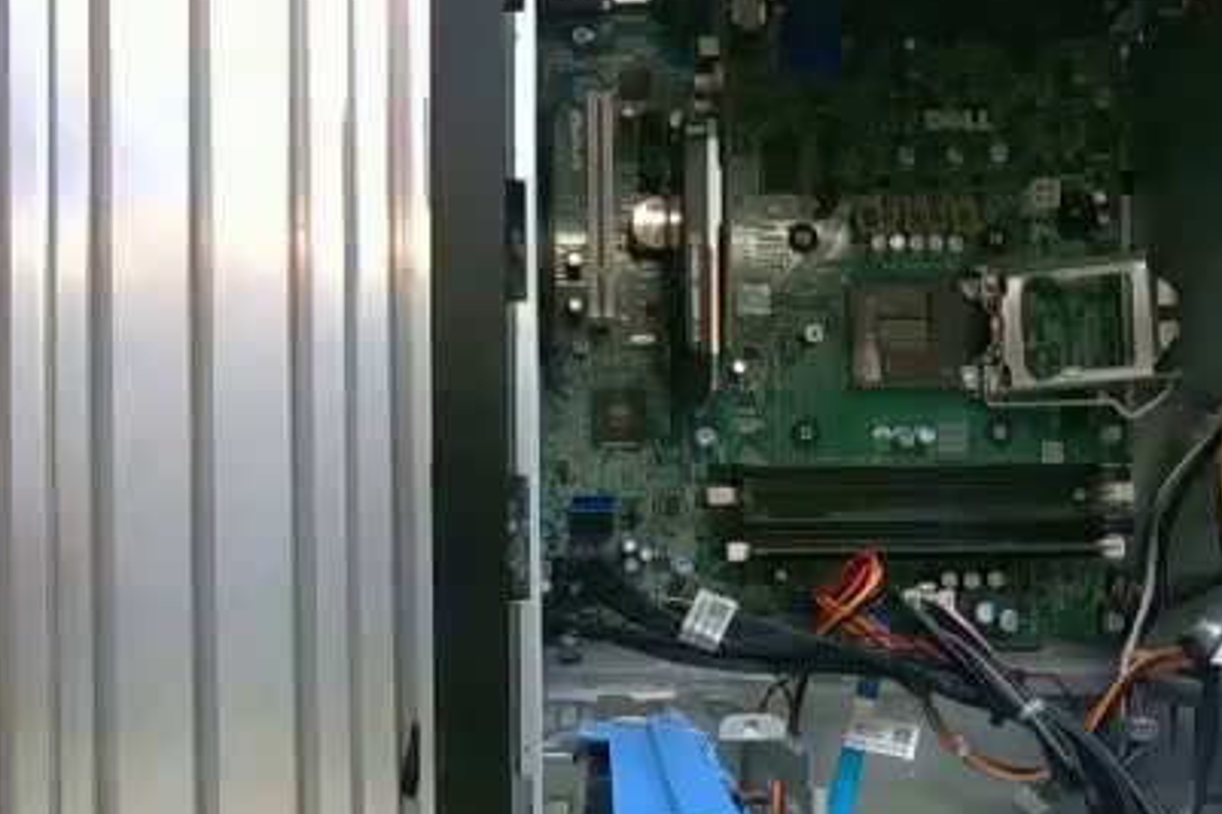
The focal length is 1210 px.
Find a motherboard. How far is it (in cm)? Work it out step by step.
Location: (845, 278)
Edges: (830, 570), (860, 47)
Size in pixels = sqrt((860 - 830)**2 + (570 - 47)**2) = 524 px
Actual size ~ 20.4 cm
Depth = focal length * actual size / size in pixels = 1210 * 20.4 / 524 = 47.1 cm
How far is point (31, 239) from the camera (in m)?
0.478
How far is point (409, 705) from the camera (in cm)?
48.3
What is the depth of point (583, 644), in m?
0.469
